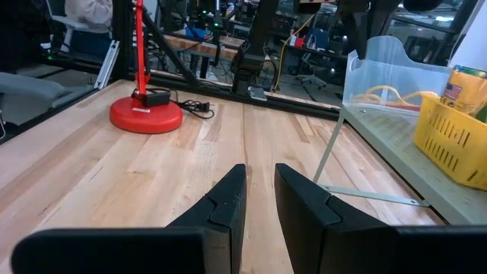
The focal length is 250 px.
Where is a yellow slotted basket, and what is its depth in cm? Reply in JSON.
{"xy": [450, 136], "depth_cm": 23.8}
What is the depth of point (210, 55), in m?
1.705
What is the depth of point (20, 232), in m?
0.254
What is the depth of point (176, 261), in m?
0.035
